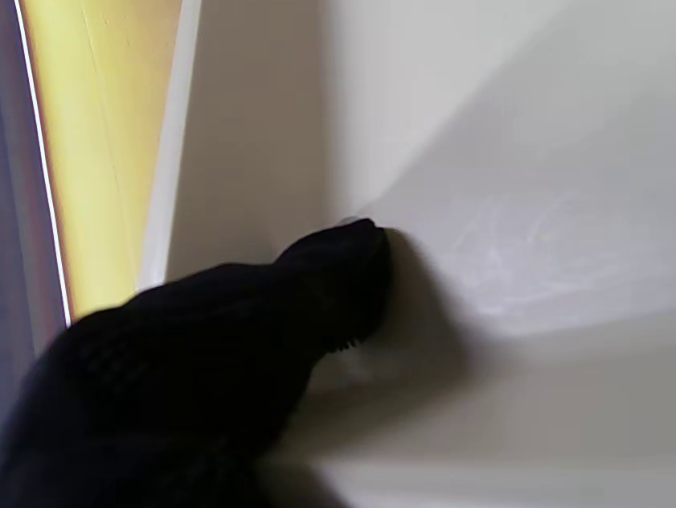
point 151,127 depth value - 0.376 m
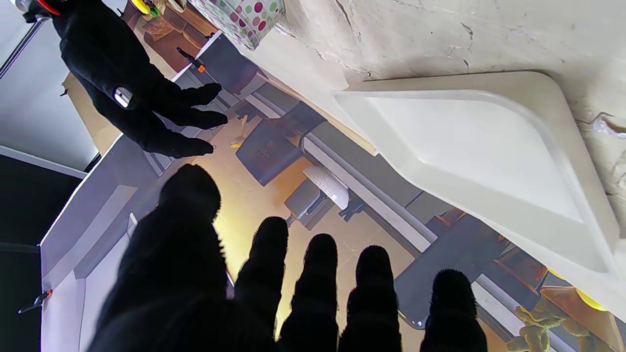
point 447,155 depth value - 0.348 m
